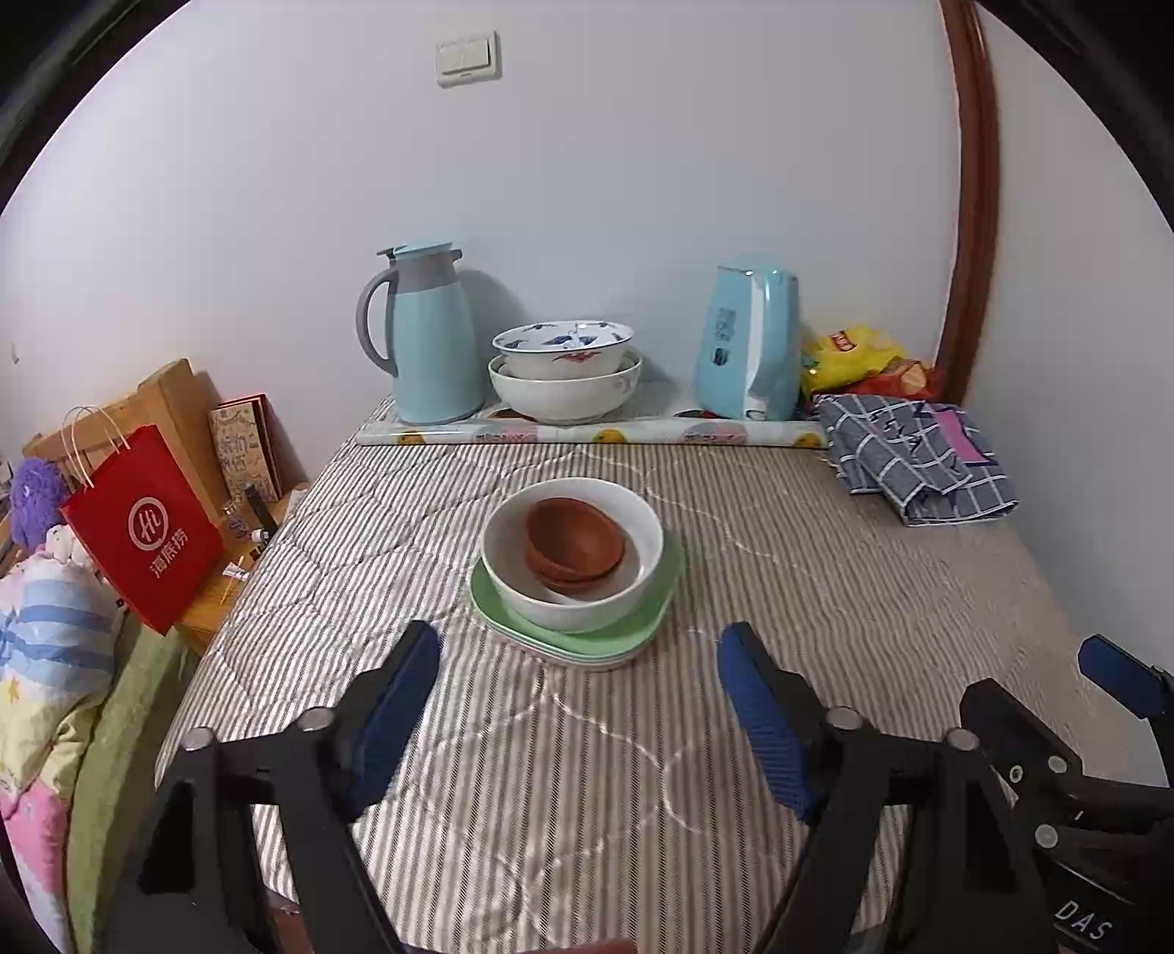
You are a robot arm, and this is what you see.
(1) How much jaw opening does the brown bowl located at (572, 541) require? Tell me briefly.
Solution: I'd estimate 0.070 meters.
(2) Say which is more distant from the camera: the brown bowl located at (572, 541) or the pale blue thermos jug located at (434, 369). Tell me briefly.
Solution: The pale blue thermos jug is farther.
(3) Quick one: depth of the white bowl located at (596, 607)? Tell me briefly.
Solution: Around 0.259 meters.
